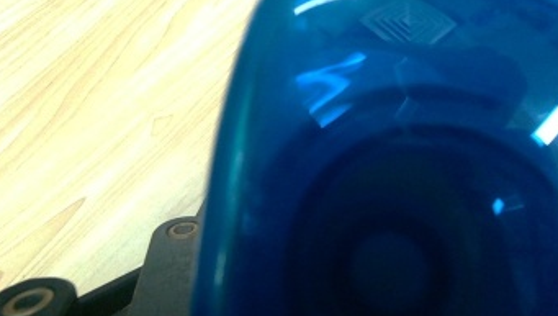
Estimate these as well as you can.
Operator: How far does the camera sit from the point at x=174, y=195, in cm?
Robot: About 25.3 centimetres
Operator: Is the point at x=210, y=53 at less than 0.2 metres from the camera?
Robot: No
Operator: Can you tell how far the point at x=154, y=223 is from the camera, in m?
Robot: About 0.249 metres
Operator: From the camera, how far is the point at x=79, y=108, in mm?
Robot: About 277 millimetres
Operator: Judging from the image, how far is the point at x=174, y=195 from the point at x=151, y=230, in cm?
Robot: About 2.8 centimetres
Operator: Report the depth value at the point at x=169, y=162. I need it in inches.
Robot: About 10.2 inches
